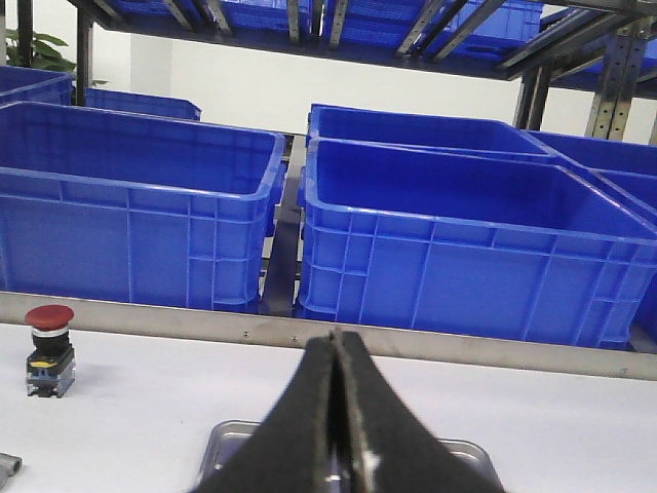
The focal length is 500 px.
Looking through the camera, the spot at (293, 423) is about 78 mm away.
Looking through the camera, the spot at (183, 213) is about 543 mm away.
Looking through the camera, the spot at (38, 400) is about 453 mm away.
